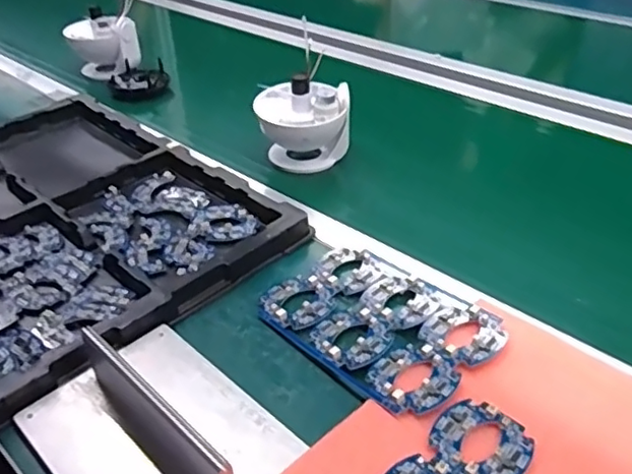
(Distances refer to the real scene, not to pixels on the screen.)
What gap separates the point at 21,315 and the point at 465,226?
2.558 ft

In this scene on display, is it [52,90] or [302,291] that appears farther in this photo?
[52,90]

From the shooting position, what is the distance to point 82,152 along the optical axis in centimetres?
89.5

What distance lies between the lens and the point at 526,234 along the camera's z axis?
1.08 metres

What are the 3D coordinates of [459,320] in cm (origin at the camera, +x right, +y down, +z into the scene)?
(12.6, 7.3, 53.3)

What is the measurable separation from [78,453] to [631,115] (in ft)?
2.75

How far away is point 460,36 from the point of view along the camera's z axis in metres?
1.82

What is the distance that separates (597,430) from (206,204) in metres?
0.46

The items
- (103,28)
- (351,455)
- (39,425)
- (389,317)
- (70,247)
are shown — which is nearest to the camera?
(351,455)

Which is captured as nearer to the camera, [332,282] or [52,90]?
[332,282]

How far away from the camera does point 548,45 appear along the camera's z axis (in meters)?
1.81

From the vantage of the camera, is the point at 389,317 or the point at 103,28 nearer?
the point at 389,317

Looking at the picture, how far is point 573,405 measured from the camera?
0.47 m

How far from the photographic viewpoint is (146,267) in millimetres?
624

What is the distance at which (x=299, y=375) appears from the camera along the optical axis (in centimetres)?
50.9

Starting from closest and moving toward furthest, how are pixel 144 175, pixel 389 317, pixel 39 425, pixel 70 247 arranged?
pixel 39 425 → pixel 389 317 → pixel 70 247 → pixel 144 175

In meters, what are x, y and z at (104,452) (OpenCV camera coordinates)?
(-0.156, 0.158, 0.448)

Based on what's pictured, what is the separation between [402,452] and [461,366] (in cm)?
9.6

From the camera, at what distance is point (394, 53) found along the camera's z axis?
105.3 cm

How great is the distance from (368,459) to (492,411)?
4.03 inches

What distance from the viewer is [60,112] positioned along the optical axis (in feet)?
2.95

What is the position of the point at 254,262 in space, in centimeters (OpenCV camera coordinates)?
(-6.2, 2.6, 61.6)

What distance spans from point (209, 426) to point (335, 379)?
0.11m
